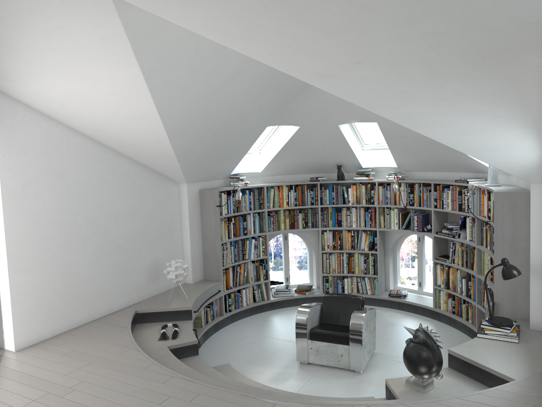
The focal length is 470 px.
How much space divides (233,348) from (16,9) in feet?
15.4

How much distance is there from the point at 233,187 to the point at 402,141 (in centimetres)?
260

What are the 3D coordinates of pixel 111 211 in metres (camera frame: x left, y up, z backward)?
(1.95, -0.27, -5.74)

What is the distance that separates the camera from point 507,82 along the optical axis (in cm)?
302

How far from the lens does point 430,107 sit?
3497 mm

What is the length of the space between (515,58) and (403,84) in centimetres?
71

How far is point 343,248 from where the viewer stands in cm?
777

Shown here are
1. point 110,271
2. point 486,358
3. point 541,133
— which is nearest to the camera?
point 541,133

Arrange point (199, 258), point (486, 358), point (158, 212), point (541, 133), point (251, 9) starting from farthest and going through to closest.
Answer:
1. point (199, 258)
2. point (158, 212)
3. point (486, 358)
4. point (541, 133)
5. point (251, 9)

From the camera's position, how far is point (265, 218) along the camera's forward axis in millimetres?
7528

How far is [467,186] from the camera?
20.6 ft

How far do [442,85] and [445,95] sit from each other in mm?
149

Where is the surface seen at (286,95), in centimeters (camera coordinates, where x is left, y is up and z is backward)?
(-19, 116, -579)

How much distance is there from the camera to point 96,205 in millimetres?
5535

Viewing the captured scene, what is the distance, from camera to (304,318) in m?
5.64

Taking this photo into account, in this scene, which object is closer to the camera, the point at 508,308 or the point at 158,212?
the point at 508,308

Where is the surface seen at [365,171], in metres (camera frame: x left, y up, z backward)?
(-1.52, 0.29, -7.54)

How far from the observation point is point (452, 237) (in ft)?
21.4

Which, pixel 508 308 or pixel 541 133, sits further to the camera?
pixel 508 308

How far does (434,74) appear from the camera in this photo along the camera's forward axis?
307cm

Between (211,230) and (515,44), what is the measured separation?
507 cm

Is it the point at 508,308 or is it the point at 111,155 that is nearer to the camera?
the point at 508,308

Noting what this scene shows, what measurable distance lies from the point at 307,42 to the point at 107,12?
4.23ft
